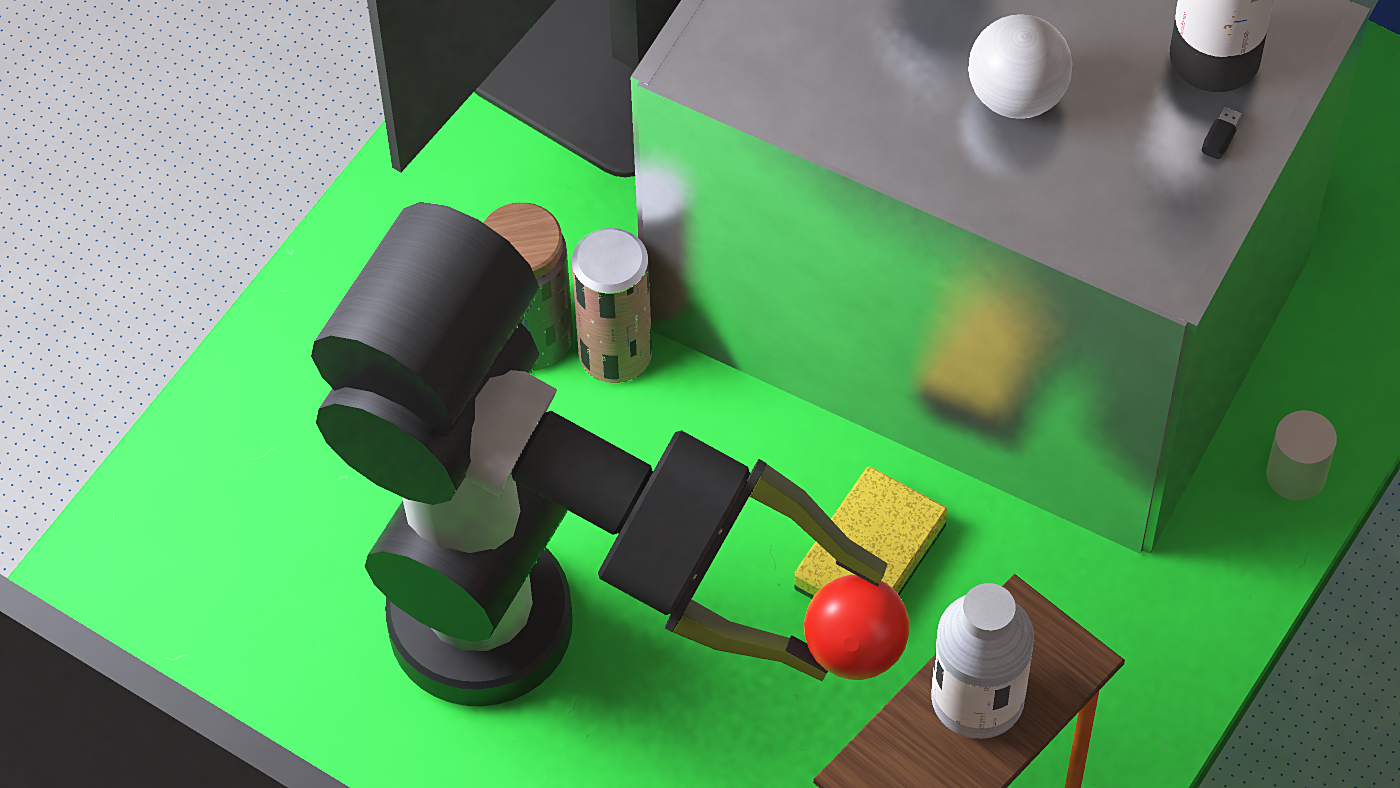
### In this photo, does the cylinder @ (x=1301, y=455) lie less than 5.2 m from the point the shot was taken from? Write 1 for yes and 0 for no.
1

### How far is the can @ (x=612, y=305) from me, looking through this camera? Roughly is fine. Tell me briefly.
It's roughly 2.6 m from the lens.

### The sponge @ (x=880, y=530) is how far from the camera? Roughly is fine. Tell me briefly.
Depth: 2.6 m.

